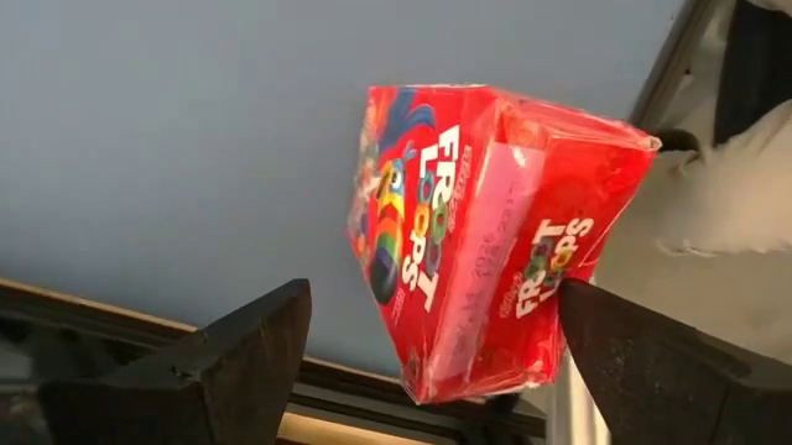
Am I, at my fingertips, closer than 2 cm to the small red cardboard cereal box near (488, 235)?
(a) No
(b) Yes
(a) No
